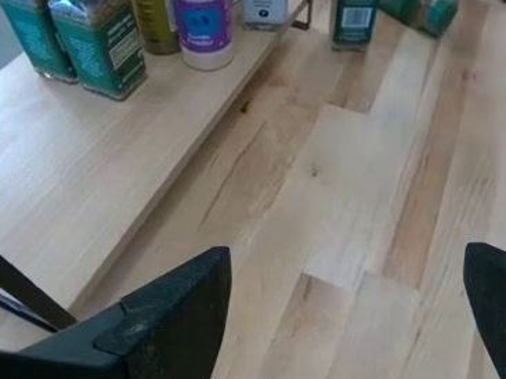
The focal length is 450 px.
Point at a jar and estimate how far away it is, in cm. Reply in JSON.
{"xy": [91, 11], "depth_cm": 31.2}
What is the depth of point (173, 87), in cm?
38.8
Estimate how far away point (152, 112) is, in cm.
36.9
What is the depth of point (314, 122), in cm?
43.3
